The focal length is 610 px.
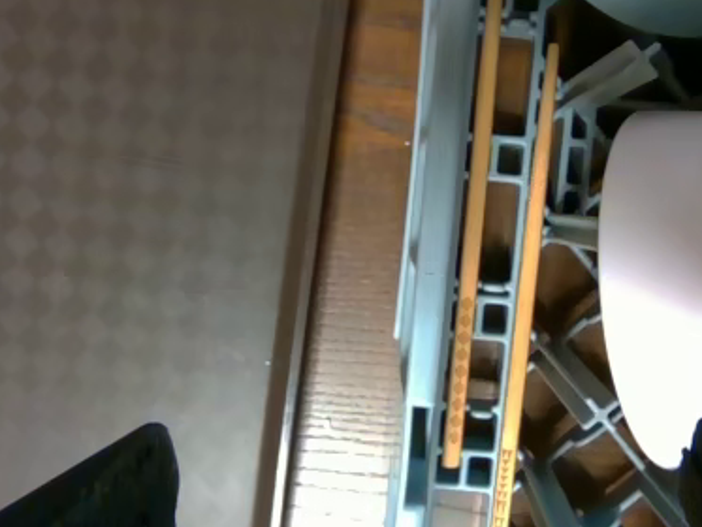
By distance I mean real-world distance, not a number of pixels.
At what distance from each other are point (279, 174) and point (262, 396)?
10.0 centimetres

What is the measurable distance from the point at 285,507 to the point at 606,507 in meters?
0.145

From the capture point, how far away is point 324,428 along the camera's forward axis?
0.282 metres

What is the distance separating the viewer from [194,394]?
287mm

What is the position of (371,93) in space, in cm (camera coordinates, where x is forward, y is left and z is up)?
(26.4, -0.9, 7.4)

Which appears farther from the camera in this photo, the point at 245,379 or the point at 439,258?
the point at 245,379

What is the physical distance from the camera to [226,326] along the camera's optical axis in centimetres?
28.2

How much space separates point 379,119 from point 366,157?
17 mm

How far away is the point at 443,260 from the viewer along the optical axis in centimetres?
17.1

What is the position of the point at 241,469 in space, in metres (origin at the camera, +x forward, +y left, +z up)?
(0.288, 0.049, -0.094)

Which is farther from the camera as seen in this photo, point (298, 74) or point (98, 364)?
point (98, 364)

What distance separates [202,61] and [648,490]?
26.6cm

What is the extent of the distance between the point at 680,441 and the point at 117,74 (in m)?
0.260

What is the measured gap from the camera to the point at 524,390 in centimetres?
25.1

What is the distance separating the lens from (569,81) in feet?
0.746

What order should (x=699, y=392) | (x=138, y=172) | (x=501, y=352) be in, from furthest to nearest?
(x=138, y=172) > (x=501, y=352) > (x=699, y=392)

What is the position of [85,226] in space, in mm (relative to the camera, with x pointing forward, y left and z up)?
(284, 116, 16)

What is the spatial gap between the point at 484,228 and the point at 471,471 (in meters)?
0.106

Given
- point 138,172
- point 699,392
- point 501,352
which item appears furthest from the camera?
point 138,172

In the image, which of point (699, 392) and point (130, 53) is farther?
point (130, 53)

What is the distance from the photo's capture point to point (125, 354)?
0.946 ft

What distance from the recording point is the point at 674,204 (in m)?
0.152

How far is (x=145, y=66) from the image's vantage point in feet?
0.901
